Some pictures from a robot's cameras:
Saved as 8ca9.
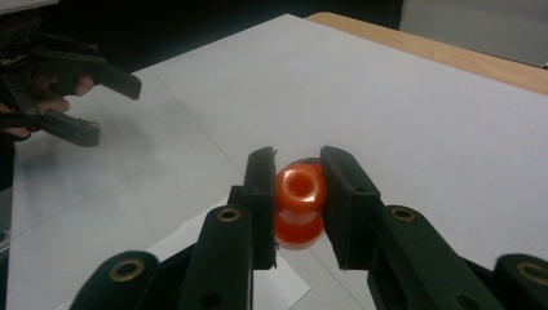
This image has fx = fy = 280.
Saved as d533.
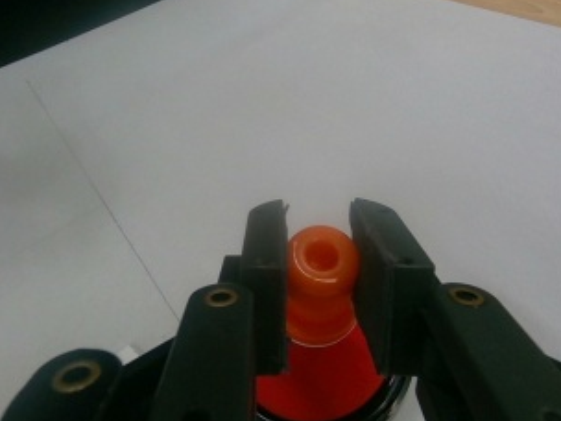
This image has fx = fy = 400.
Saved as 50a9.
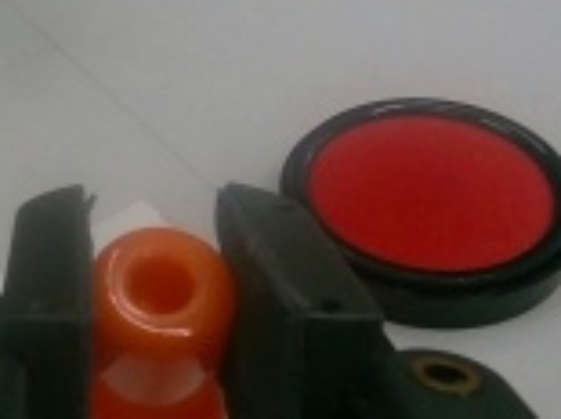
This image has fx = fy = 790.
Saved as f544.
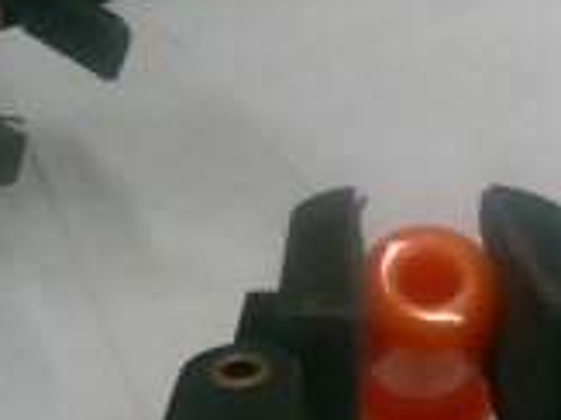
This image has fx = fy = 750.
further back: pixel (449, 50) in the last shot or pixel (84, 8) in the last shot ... pixel (449, 50) in the last shot
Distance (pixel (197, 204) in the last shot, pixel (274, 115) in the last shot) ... 6.9 centimeters
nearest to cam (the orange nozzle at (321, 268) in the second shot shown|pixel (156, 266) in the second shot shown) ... the orange nozzle at (321, 268) in the second shot shown
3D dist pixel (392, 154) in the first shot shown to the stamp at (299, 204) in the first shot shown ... 20.1 centimeters
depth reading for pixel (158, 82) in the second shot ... 30.0 centimeters
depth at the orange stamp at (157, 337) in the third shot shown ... 8.4 centimeters
